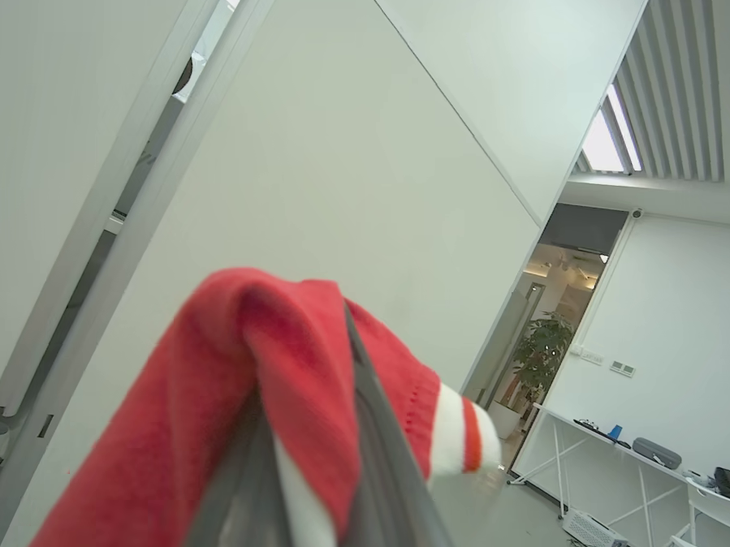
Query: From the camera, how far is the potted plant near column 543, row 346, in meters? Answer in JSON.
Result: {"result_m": 4.156}
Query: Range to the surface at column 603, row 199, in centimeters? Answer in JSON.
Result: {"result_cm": 337.0}
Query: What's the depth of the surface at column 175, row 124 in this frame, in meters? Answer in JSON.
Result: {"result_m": 0.473}
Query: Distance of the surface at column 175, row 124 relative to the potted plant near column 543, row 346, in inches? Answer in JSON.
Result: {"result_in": 167.9}
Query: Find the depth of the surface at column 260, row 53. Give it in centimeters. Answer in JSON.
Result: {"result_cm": 51.6}
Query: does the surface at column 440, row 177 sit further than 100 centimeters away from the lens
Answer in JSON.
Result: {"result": false}
